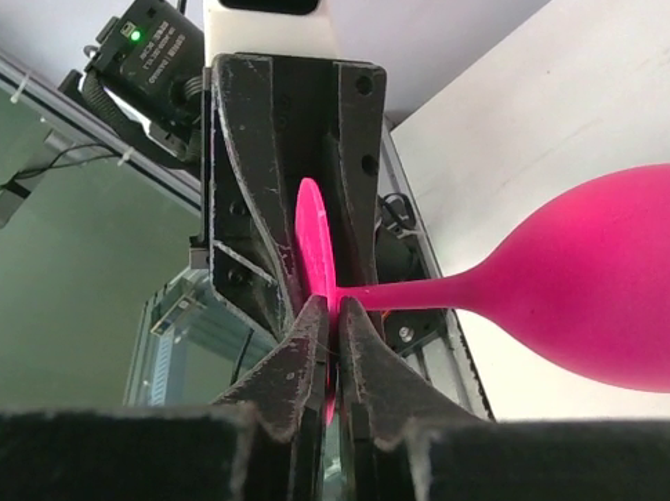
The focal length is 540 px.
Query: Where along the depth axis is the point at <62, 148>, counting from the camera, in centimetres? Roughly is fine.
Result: Estimated at 74 centimetres.
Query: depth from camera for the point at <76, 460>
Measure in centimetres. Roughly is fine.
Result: Its depth is about 3 centimetres.
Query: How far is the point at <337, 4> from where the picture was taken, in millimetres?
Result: 680 millimetres from the camera.
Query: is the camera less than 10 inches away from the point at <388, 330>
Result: no
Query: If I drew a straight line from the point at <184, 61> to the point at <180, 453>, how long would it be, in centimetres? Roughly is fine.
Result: Just about 29 centimetres.
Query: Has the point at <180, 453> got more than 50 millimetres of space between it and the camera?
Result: no
